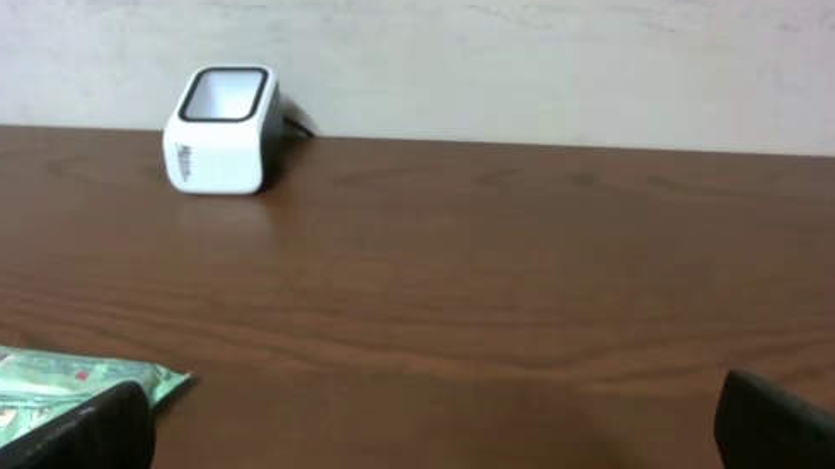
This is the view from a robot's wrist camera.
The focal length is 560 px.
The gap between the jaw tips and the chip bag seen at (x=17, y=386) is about 275 millimetres.
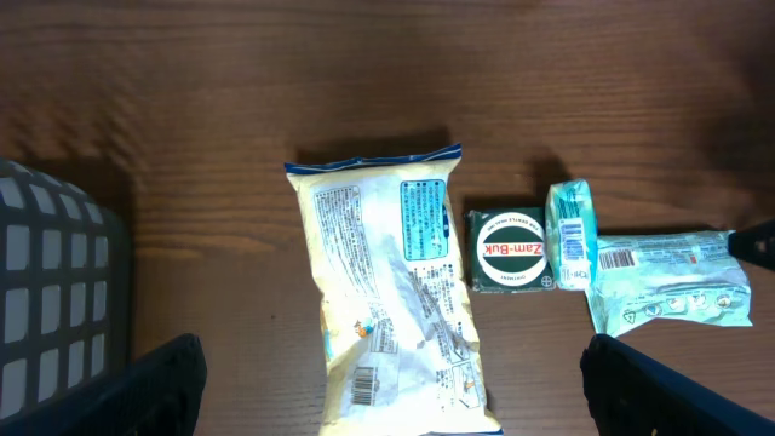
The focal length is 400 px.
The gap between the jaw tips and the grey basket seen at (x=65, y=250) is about 240 millimetres.
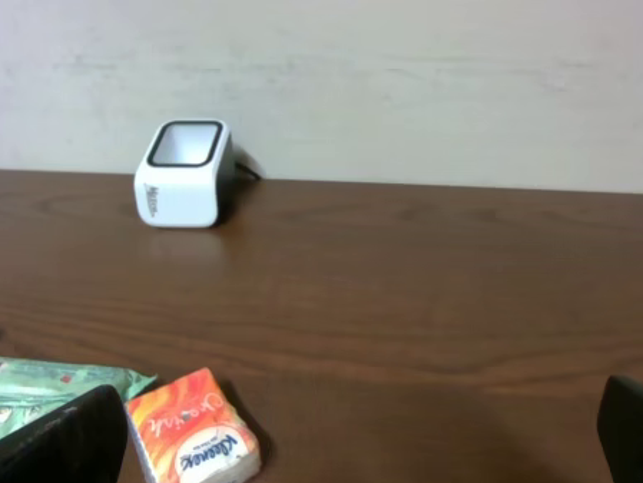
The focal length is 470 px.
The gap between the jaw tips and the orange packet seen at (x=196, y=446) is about 176 millimetres.
